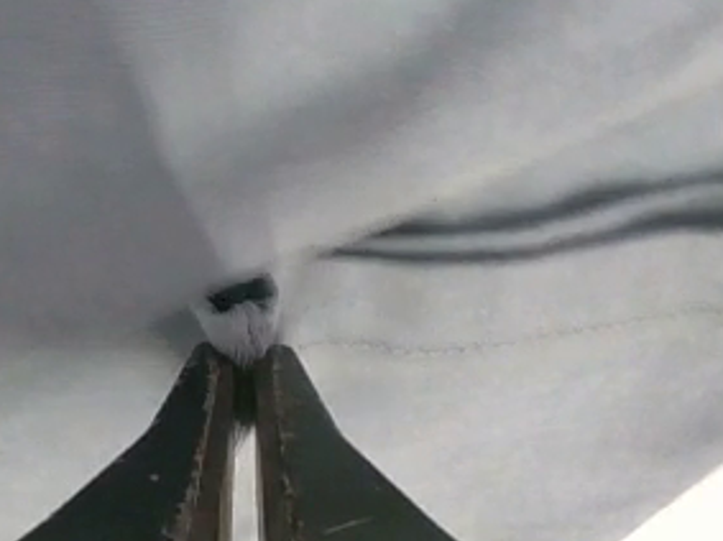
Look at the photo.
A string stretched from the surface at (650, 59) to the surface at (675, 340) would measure 5.7 centimeters.
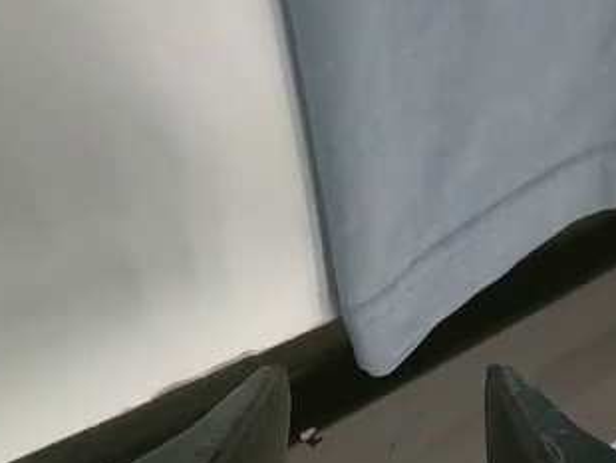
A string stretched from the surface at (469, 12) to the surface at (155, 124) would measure 8.3 centimeters.
